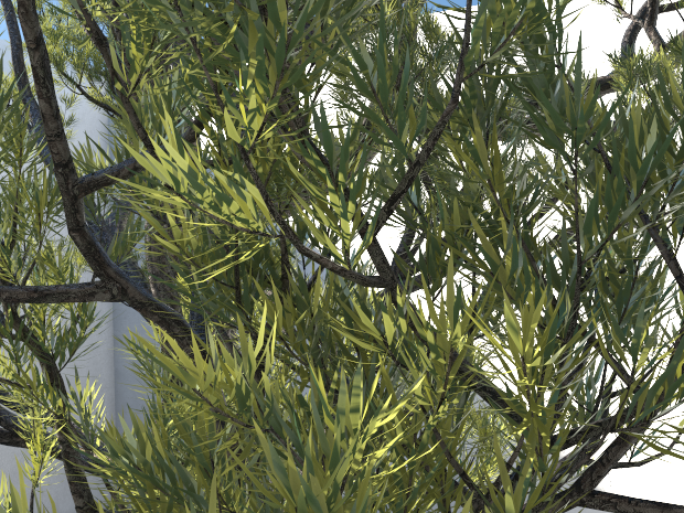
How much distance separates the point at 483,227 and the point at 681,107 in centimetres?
8

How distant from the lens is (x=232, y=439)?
0.27 metres

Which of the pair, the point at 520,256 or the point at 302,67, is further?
the point at 520,256

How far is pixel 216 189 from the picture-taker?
27 centimetres

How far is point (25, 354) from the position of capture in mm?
569

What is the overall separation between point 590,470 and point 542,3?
15 cm

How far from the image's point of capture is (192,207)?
27cm

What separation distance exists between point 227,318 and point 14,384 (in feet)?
0.76

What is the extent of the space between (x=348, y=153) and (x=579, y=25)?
4840 millimetres

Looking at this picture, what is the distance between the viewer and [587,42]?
191 inches

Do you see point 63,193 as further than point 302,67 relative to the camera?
Yes

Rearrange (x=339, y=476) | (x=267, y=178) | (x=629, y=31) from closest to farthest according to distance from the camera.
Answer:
(x=339, y=476), (x=267, y=178), (x=629, y=31)

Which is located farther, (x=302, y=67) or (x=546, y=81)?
(x=546, y=81)

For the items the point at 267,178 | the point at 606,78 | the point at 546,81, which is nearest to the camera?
the point at 546,81

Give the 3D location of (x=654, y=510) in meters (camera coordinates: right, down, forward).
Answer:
(0.10, 0.08, 0.33)

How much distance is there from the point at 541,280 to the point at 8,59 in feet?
18.1

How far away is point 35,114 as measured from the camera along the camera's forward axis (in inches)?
82.3

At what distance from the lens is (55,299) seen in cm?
45

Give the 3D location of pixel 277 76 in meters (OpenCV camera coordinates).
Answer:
(-0.02, -0.05, 0.27)

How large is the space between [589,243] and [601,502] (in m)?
0.09

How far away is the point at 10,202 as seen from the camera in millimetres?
568

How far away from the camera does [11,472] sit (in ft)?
17.1

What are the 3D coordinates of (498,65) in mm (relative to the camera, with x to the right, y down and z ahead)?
(53, -64, 337)
